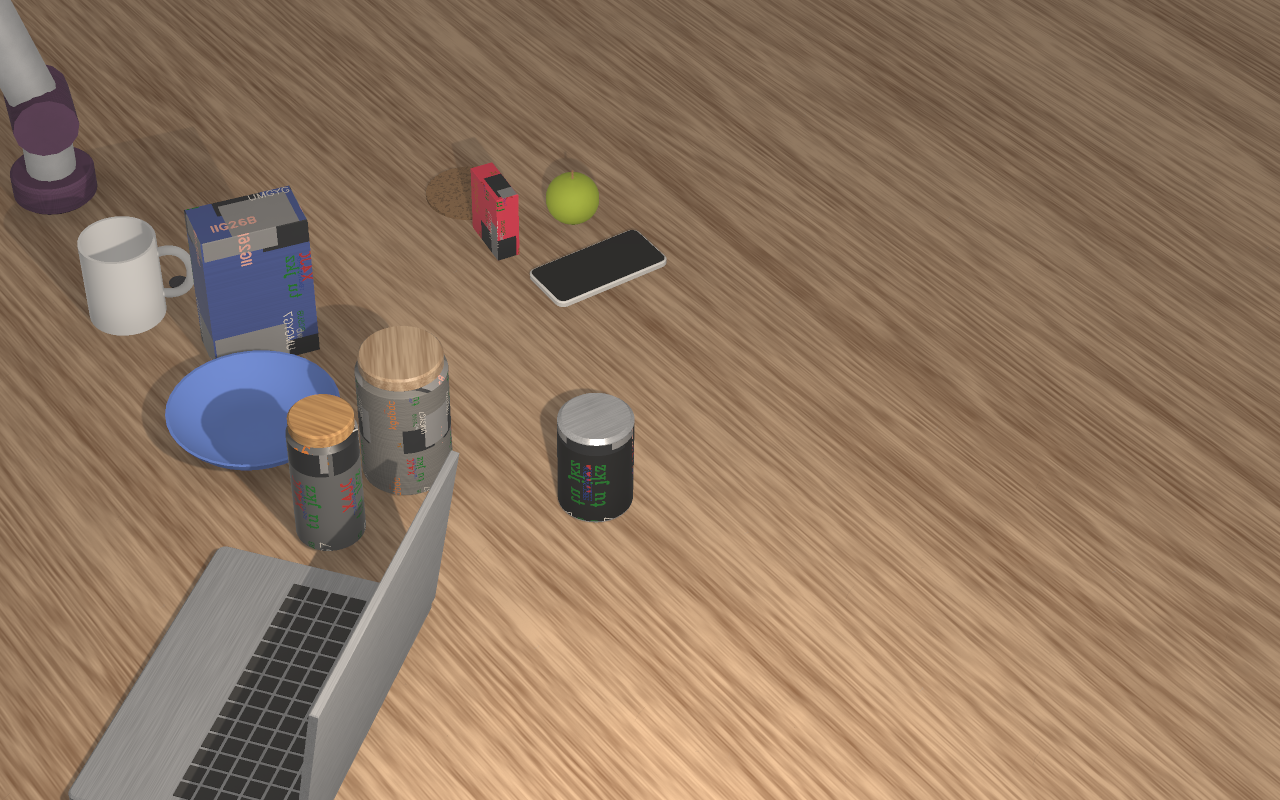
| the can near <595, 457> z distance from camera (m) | 2.26 |
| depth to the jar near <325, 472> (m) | 2.21 |
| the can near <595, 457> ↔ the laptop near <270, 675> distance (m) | 0.37 |
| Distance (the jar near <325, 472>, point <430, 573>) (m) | 0.14 |
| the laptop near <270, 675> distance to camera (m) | 2.16 |
